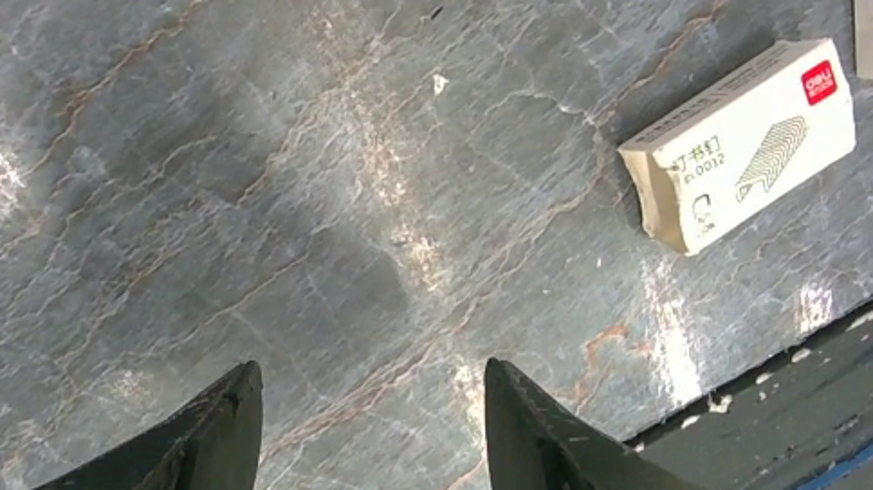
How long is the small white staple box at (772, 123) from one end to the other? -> 0.055 m
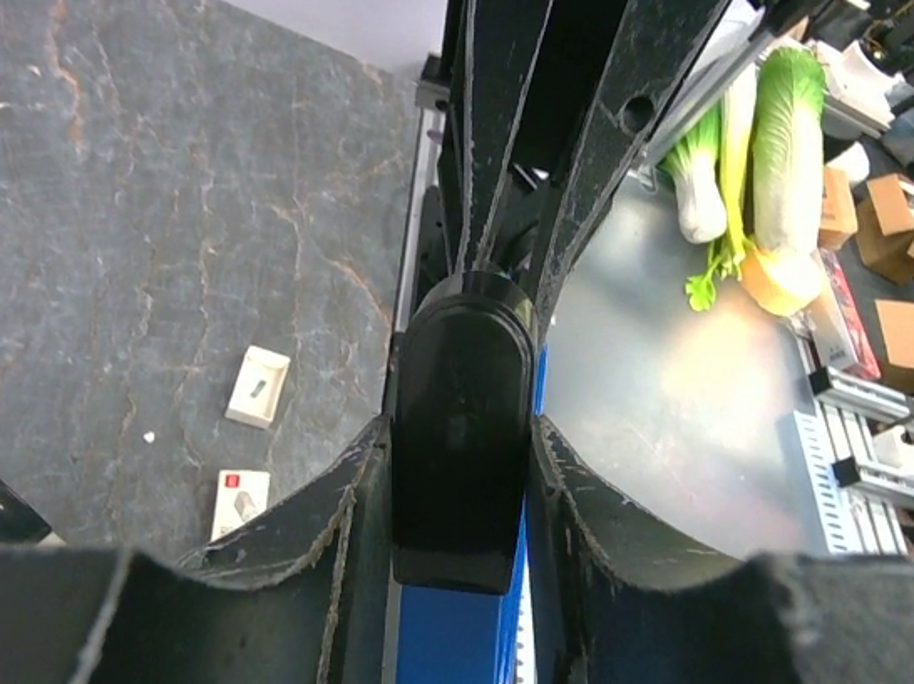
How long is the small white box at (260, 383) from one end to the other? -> 0.054 m
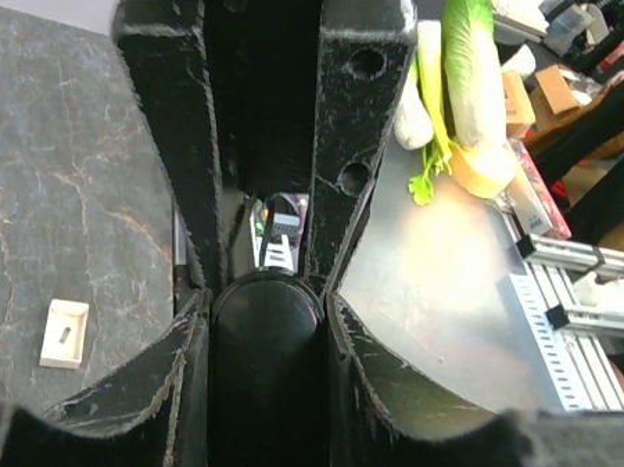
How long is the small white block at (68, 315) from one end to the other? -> 0.054 m
